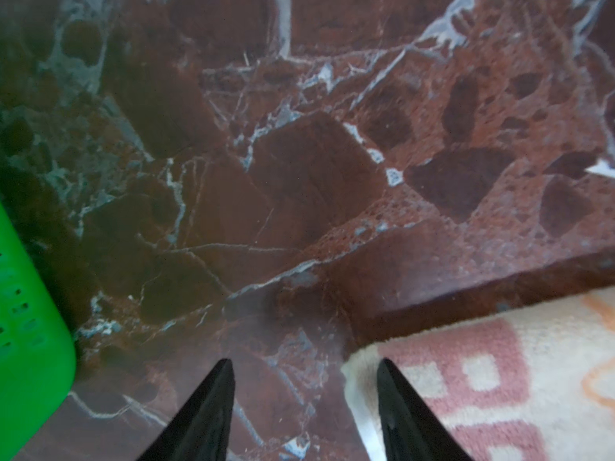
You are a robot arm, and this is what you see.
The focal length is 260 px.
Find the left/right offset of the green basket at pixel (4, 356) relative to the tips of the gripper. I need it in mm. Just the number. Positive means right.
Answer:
-114
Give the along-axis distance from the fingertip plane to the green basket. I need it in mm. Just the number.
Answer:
9
